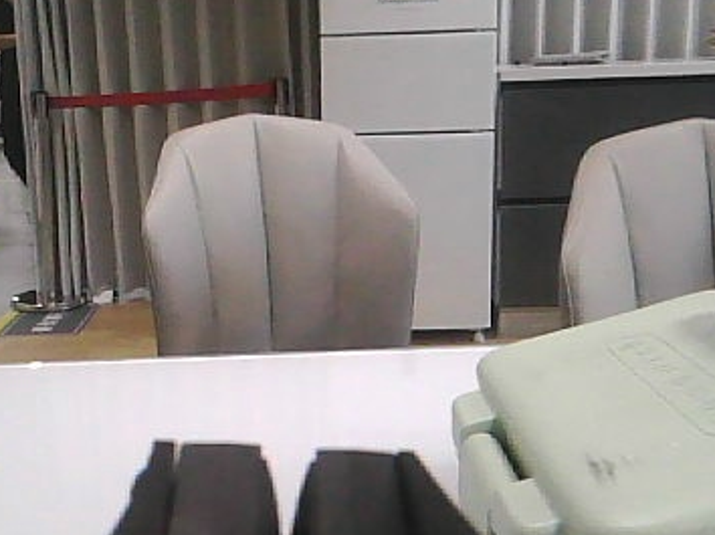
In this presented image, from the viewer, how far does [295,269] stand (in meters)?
1.785

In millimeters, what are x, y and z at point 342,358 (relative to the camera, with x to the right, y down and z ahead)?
(-14, 84, 912)

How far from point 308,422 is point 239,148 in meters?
1.086

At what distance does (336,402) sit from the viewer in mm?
801

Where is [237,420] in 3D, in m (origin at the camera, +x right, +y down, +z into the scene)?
(-0.093, 0.119, 0.764)

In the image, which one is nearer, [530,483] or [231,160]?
[530,483]

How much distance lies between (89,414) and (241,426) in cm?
12.9

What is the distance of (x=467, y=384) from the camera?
33.08 inches

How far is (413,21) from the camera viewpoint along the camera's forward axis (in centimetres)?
322.8

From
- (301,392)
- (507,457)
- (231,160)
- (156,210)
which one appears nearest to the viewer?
(507,457)

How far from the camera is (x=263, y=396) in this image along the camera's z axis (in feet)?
2.668

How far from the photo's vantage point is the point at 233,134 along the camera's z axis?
1.788 metres

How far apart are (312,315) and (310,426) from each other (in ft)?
3.442

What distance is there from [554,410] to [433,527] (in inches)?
16.31

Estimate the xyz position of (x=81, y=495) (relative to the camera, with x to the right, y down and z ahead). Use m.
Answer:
(-0.181, 0.150, 0.639)

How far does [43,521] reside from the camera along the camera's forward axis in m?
0.602

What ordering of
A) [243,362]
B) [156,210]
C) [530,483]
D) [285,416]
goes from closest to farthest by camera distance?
1. [530,483]
2. [285,416]
3. [243,362]
4. [156,210]

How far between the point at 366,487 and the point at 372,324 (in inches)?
65.79

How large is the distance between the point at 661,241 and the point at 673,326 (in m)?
0.897

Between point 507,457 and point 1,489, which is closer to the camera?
point 507,457

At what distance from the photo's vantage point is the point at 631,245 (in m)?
1.400

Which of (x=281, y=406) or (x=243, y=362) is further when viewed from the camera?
(x=243, y=362)

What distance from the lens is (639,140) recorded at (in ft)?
4.697
